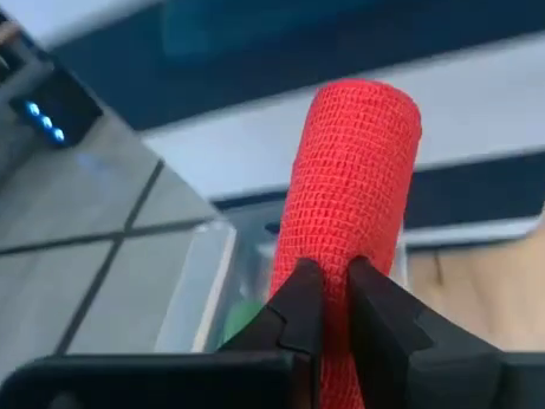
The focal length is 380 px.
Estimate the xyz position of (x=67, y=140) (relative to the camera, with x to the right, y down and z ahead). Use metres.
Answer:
(-1.665, -0.526, 3.256)

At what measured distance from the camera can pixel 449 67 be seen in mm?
166

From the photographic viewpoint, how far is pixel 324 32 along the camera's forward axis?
16.5 centimetres

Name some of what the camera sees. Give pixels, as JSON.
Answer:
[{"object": "red mesh-textured roll", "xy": [352, 194]}]

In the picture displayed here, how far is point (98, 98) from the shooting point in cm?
22.4

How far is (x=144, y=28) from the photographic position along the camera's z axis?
180 millimetres

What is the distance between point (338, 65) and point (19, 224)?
277.4 centimetres

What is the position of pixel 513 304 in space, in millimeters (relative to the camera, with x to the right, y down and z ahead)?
(151, 63, 226)

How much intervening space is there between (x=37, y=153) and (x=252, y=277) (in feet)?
11.485

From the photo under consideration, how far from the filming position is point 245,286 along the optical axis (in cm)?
30.5

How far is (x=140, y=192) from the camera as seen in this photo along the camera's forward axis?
2.124 meters

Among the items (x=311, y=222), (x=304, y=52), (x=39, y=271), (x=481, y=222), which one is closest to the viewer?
(x=311, y=222)

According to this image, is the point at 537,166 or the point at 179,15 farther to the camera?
the point at 537,166

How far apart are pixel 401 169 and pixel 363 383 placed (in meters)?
0.065

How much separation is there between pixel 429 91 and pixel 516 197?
99mm

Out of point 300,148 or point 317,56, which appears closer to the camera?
point 300,148

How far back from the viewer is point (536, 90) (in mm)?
166

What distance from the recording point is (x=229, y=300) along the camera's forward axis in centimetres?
29.7
